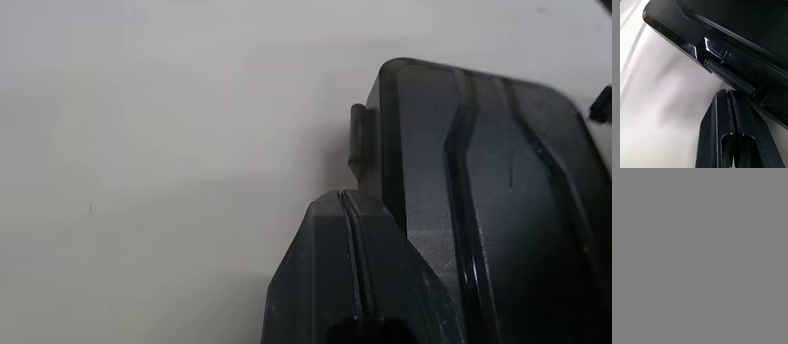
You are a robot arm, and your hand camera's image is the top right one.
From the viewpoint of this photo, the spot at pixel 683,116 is 106 millimeters away.
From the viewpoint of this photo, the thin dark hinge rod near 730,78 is 75 millimeters away.
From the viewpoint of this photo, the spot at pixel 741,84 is 72 millimeters away.
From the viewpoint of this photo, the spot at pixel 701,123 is 64 millimeters away.
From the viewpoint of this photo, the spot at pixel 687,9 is 87 millimeters away.
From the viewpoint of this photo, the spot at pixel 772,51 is 65 millimeters away.
